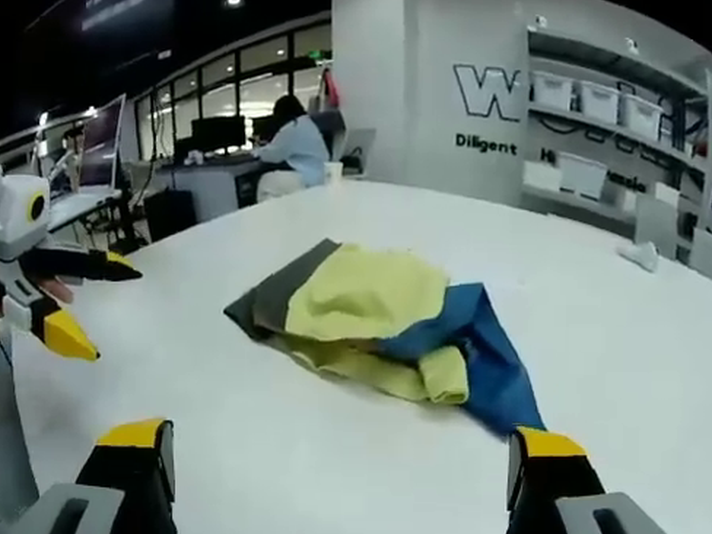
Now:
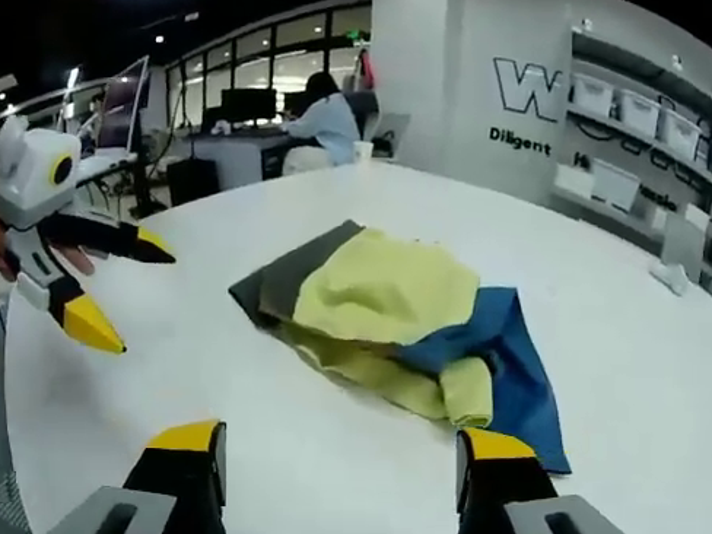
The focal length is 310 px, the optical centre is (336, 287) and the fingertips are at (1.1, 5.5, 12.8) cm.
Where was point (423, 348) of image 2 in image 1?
[403, 341]
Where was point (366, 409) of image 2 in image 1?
[356, 399]
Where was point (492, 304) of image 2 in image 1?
[460, 299]
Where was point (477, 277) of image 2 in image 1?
[447, 278]
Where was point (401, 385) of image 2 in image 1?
[386, 375]
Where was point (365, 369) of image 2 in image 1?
[355, 365]
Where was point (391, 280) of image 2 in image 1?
[369, 288]
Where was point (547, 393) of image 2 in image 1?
[519, 369]
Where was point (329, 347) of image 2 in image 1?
[320, 350]
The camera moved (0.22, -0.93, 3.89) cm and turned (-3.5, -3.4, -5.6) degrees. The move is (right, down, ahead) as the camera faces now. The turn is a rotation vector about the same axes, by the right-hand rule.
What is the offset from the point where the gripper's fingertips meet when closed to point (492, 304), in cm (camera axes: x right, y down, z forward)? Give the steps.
In image 1: (460, 299)
Lens distortion: too large to triangulate
Depth by eye ≈ 28.9 cm
Right of the camera ≈ 15.9 cm
Down from the camera ≈ 1.8 cm
Offset = (right, down, depth) - fingertips = (15.9, 1.8, 28.9) - (1.1, 5.5, 12.8) = (14.8, -3.7, 16.1) cm
Is that point where the fingertips would close? no
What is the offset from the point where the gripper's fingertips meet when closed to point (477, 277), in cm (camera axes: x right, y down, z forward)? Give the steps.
In image 1: (447, 278)
Lens distortion: small
Corrected for the turn = (447, 278) rotated by (3.5, 3.4, 5.6) degrees = (470, 271)
Parallax in x = 470 - 477 = -7 px, too small to triangulate
Depth by eye ≈ 30.5 cm
Right of the camera ≈ 15.0 cm
Down from the camera ≈ -1.0 cm
Offset = (right, down, depth) - fingertips = (15.0, -1.0, 30.5) - (1.1, 5.5, 12.8) = (13.9, -6.5, 17.7) cm
Is that point where the fingertips would close? no
